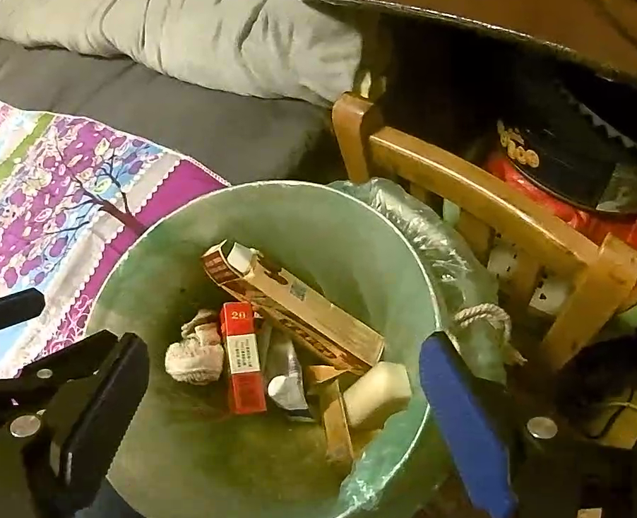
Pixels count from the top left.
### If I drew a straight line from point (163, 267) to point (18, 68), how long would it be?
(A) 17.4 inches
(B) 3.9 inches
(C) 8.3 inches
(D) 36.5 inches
(D)

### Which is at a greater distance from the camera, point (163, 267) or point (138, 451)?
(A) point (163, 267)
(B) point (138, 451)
(A)

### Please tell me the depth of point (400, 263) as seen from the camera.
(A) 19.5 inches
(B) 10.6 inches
(B)

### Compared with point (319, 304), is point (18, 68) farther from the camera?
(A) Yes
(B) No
(A)

